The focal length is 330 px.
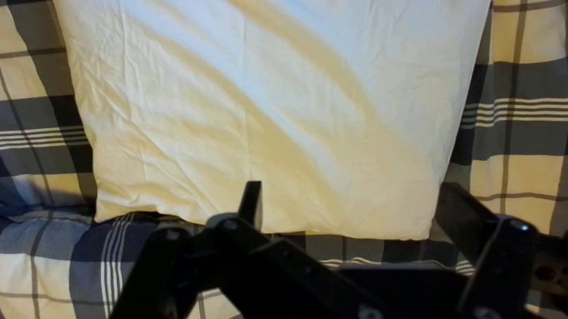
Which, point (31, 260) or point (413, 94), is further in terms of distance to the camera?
point (31, 260)

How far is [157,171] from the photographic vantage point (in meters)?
0.516

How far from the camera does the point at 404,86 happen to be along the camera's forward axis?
465 millimetres

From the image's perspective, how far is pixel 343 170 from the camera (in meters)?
0.510

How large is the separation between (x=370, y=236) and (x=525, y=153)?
294mm

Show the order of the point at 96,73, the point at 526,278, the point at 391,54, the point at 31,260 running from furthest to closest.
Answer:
the point at 31,260 > the point at 96,73 > the point at 391,54 > the point at 526,278

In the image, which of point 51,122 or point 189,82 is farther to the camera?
point 51,122

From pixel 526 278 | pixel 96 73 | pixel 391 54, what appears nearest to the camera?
pixel 526 278

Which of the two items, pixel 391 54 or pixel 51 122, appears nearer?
pixel 391 54

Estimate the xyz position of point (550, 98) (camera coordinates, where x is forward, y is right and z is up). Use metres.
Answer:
(0.510, 0.413, 0.098)

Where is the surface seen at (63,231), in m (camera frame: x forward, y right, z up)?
(0.621, -0.424, -0.136)

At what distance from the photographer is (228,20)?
45.3 cm

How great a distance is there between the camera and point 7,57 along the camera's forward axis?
0.602m

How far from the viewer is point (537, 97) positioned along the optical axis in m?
0.513

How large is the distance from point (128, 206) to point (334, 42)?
17.70 inches

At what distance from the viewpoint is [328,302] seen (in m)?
0.072

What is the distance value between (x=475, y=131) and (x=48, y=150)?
31.97 inches

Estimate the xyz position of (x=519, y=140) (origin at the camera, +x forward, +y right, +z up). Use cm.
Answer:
(54.1, 38.7, 3.4)

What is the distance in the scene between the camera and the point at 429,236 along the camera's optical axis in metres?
0.627

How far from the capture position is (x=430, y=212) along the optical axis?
0.557m

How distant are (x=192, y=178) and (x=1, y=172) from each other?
49.9cm

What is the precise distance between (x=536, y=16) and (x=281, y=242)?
0.570 m

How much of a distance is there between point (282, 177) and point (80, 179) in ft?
1.492
